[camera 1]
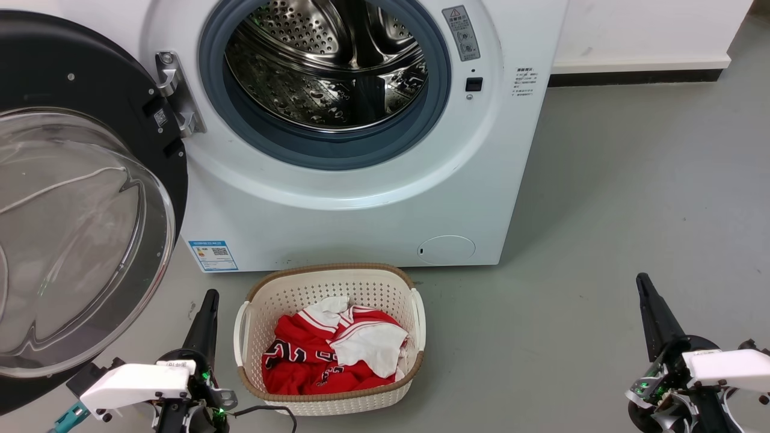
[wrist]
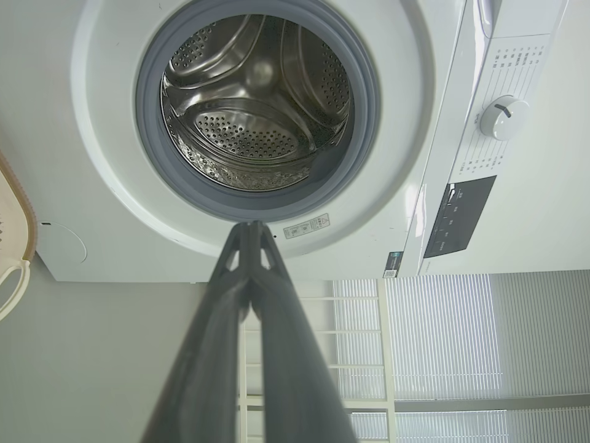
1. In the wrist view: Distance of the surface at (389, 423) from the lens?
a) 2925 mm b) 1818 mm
b) 1818 mm
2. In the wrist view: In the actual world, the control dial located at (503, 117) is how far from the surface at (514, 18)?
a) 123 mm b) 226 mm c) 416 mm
a) 123 mm
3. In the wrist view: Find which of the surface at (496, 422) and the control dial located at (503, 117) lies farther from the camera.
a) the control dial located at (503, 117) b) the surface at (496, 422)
b) the surface at (496, 422)
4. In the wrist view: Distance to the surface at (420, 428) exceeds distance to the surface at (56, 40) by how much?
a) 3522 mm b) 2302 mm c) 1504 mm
c) 1504 mm
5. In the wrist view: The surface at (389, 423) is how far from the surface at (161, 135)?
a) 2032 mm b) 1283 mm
a) 2032 mm
